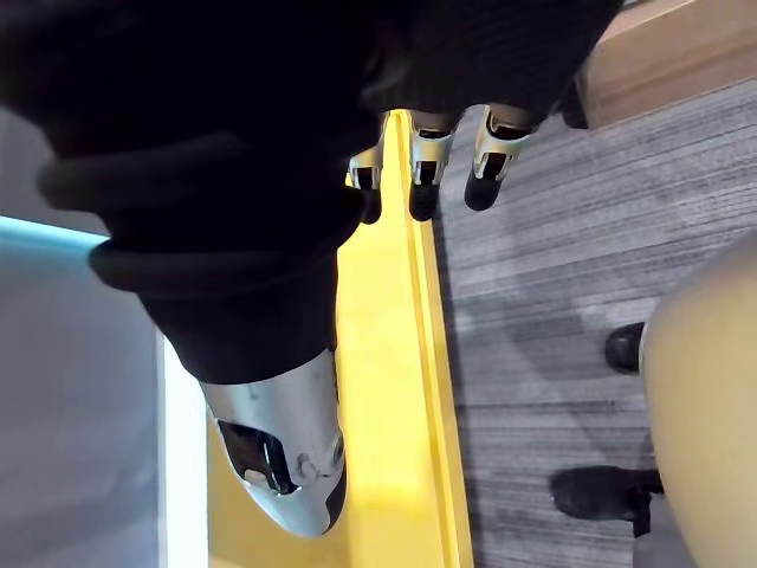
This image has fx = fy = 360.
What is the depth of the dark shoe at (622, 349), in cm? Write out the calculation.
True span ≈ 6.6 cm
Edge pixels: (620, 372), (625, 326)
Span in the image = √((625 − 620)² + (372 − 326)²) = 46 px
Distance from the camera = focal length × true span ÷ span in the image = 360 × 6.6 ÷ 46 = 51.7 cm
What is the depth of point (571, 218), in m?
0.566
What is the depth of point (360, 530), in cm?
45.5
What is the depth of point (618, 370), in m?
0.514
